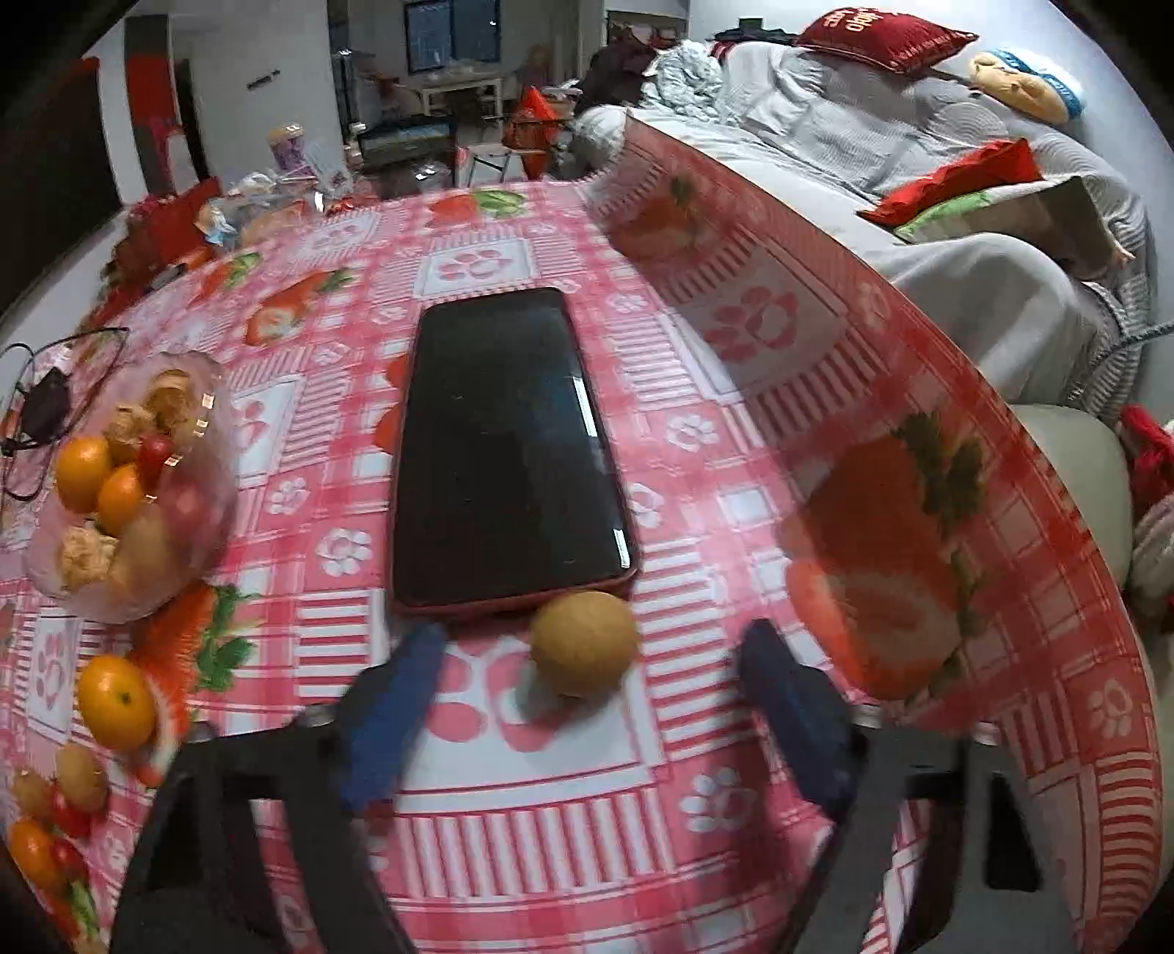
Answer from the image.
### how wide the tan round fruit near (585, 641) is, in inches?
1.0 inches.

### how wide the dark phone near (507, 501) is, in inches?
2.9 inches.

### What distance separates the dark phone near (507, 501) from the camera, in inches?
5.4 inches.

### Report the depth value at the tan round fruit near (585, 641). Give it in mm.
99 millimetres.

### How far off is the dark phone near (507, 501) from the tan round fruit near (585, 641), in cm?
5.5 centimetres.

